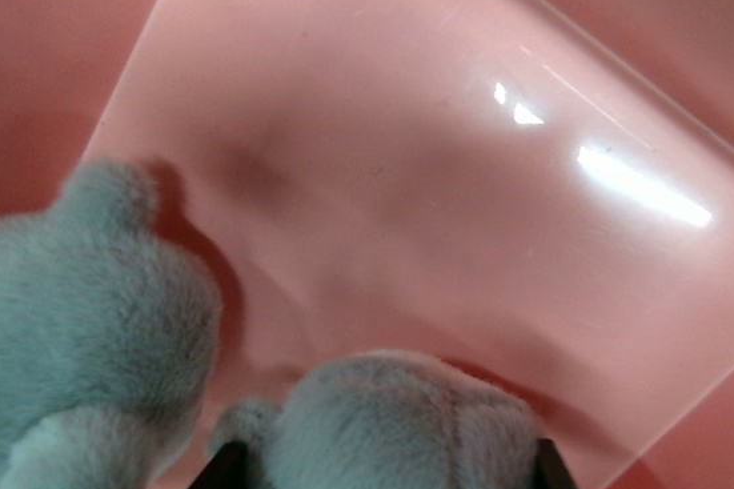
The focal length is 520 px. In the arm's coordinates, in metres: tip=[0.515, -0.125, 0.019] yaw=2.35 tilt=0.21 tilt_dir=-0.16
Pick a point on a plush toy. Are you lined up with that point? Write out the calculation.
Plush toy: pixel (390, 467)
Where the gripper would land: (389, 453)
Offset right in the picture ≈ 0.010 m
Offset up in the picture ≈ 0.026 m, after correcting for the viewing angle (in raw pixels, the point is below the landing spot)
Picture right, in the arm's axes = (cos(yaw), sin(yaw)) = (cos(2.35), sin(2.35)) = (-0.703, 0.711)
Picture up, in the arm's axes = (-sin(yaw), cos(yaw)) = (-0.711, -0.703)
Move = offset right × picture right + offset up × picture up = 0.010 × (-0.703, 0.711) + 0.026 × (-0.711, -0.703) = (-0.026, -0.011) m
Target = tip + move = (0.515, -0.125) + (-0.026, -0.011) = (0.489, -0.136) m
Distance to move = √((-0.026)² + (-0.011)²) = 0.028 m
Lined up (within 0.02 m)? 0.028 ≥ 0.02, so no
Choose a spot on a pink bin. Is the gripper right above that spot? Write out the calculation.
Pink bin: pixel (548, 167)
Where the gripper would land: (389, 453)
Offset right in the picture ≈ 0.047 m
Offset up in the picture ≈ 0.089 m
Picture right, in the arm's axes = (cos(yaw), sin(yaw)) = (cos(2.35), sin(2.35)) = (-0.703, 0.711)
Picture up, in the arm's axes = (-sin(yaw), cos(yaw)) = (-0.711, -0.703)
Move = offset right × picture right + offset up × picture up = 0.047 × (-0.703, 0.711) + 0.089 × (-0.711, -0.703) = (-0.096, -0.029) m
Target = tip + move = (0.515, -0.125) + (-0.096, -0.029) = (0.419, -0.154) m
Distance to move = √((-0.096)² + (-0.029)²) = 0.100 m
Lined up (within 0.02 m)? 0.100 ≥ 0.02, so no
